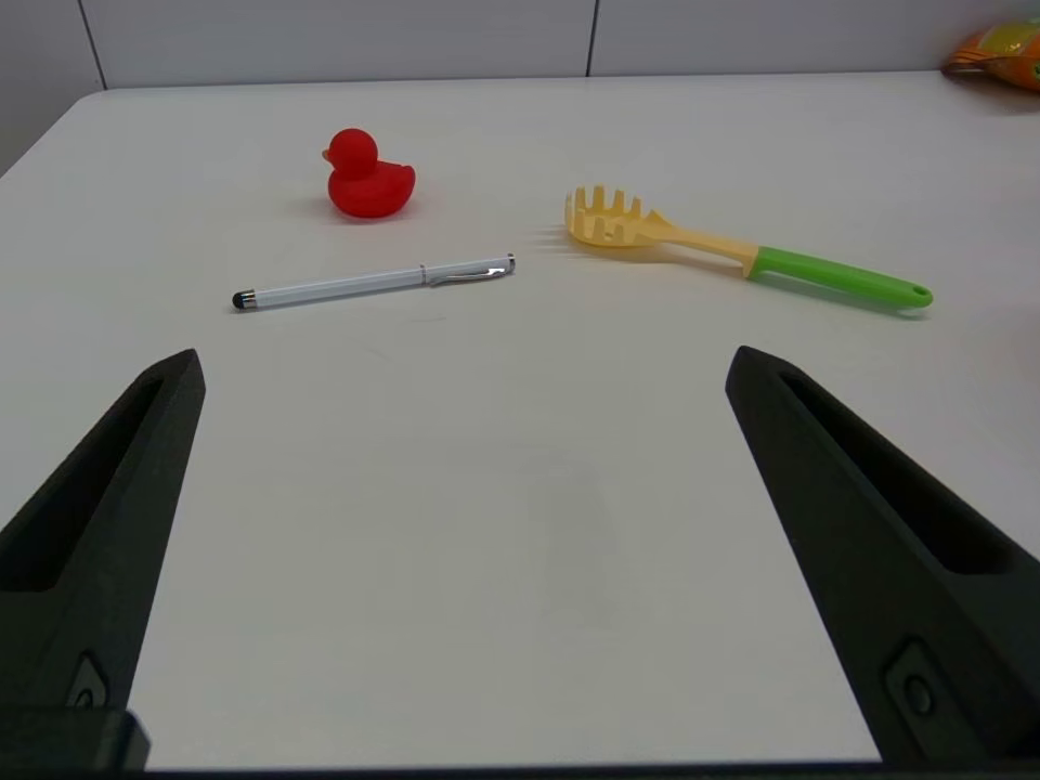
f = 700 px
width of the red rubber duck at pixel (366, 179)? Give it in cm. A rough figure will do. Format: JSON
=> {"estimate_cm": 4}
Which one is less deep in the scene, the red rubber duck at pixel (366, 179) or the green handle at pixel (831, 276)? Format: JSON
=> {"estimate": "green handle"}
How long do you think the red rubber duck at pixel (366, 179) is? Give it in cm. A rough figure will do. Format: JSON
=> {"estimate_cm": 5}
Estimate how far the pen at pixel (375, 283) lies from the green handle at pixel (831, 276) in the physical scene. Give it in cm. A rough figure will do. Format: JSON
=> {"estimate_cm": 22}
